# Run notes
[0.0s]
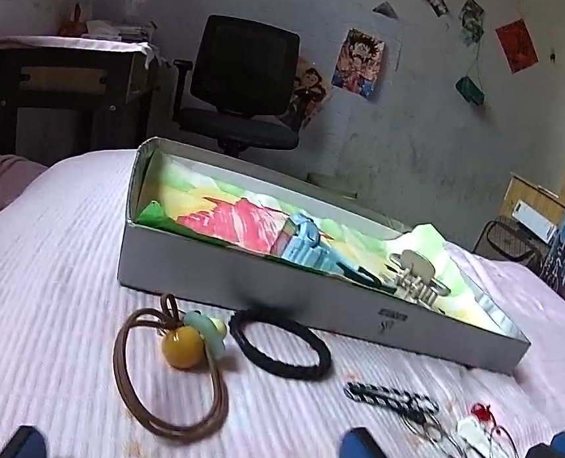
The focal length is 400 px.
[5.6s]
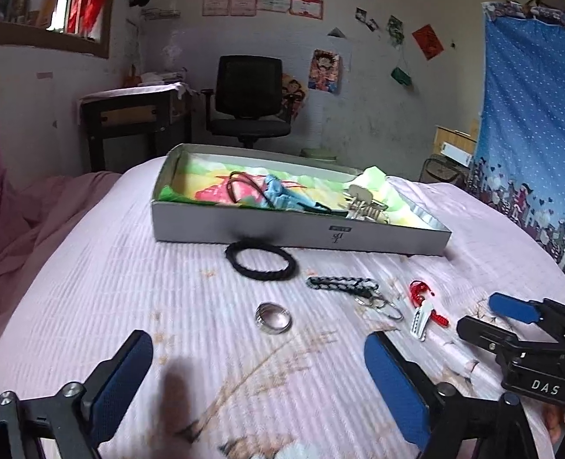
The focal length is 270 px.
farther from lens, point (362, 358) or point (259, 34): point (259, 34)
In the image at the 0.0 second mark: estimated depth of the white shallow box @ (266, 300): 22.0 centimeters
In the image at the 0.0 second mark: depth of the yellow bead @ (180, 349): 15.4 centimeters
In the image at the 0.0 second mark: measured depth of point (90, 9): 145.5 centimeters
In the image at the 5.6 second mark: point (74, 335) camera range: 11.3 centimeters
